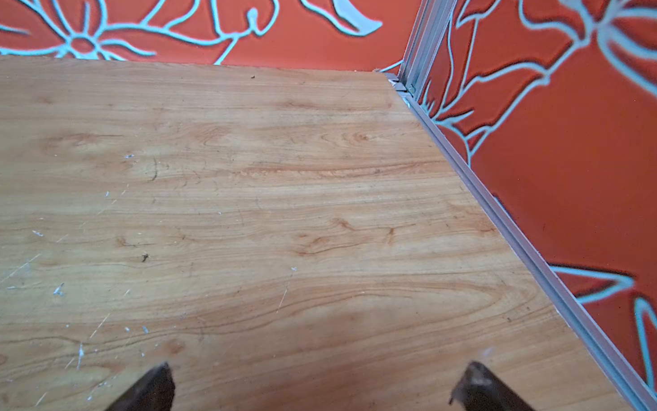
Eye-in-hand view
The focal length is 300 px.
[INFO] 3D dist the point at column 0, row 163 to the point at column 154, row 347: 201 mm
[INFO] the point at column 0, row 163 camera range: 225 mm
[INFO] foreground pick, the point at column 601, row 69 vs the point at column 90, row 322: the point at column 90, row 322
